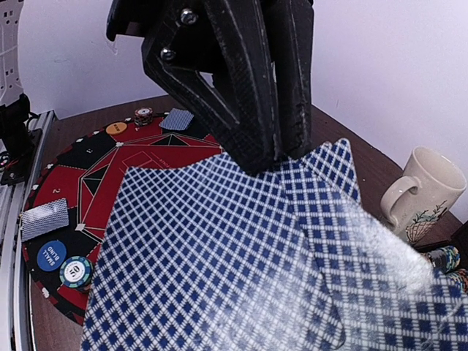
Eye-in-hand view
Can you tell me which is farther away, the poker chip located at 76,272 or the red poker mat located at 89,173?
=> The red poker mat
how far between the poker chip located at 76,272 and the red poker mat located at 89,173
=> 0.213 meters
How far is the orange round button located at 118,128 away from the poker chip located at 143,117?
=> 0.063 meters
